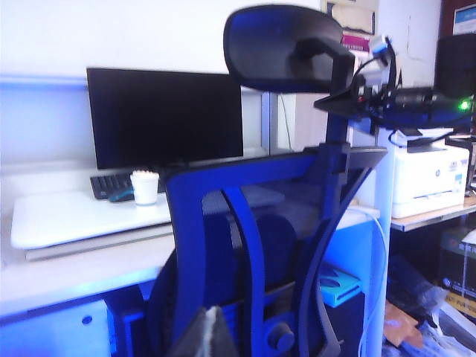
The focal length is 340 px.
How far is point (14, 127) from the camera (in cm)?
109.0
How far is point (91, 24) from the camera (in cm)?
114.7
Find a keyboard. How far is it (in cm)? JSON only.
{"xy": [111, 184], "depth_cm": 111.0}
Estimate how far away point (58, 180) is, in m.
1.16
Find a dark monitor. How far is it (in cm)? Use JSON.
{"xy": [164, 116], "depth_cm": 121.4}
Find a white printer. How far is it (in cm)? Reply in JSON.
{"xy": [431, 178], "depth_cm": 127.2}
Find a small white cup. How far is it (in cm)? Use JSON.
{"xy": [145, 187], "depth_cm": 93.2}
